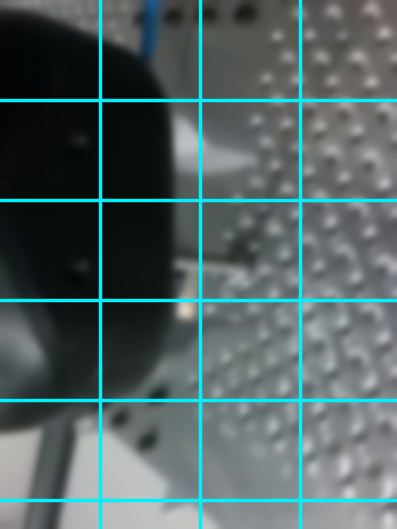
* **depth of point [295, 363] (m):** 0.261
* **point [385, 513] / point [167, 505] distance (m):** 0.158
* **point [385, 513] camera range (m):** 0.223
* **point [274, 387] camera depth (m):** 0.269
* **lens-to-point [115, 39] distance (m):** 0.385
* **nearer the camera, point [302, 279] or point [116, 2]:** point [302, 279]
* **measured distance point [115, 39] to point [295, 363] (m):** 0.251
